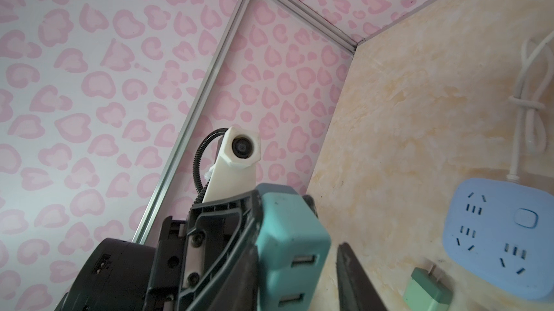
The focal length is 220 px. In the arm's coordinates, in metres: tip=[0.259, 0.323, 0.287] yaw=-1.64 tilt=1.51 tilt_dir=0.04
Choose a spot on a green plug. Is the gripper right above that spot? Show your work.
Green plug: pixel (427, 297)
Where the gripper would land: (295, 257)
Error right in the image: about -0.091 m, ignoring height (the point only appears right of the landing spot because of the viewpoint)
Error up in the image: about 0.062 m, ignoring height (the point only appears below the landing spot because of the viewpoint)
Image right, in the arm's axes = (cos(yaw), sin(yaw)) = (cos(-1.64), sin(-1.64)) = (-0.069, -0.998)
Image up, in the arm's axes = (-sin(yaw), cos(yaw)) = (0.998, -0.069)
Move = error right * image right + error up * image up = -0.091 * (-0.069, -0.998) + 0.062 * (0.998, -0.069) = (0.068, 0.087) m
Target = tip + move = (0.259, 0.323) + (0.068, 0.087) = (0.327, 0.410) m
Length of the move = sqrt(0.068^2 + 0.087^2) = 0.110 m
Lined up (within 0.02 m)? 0.110 >= 0.02, so no
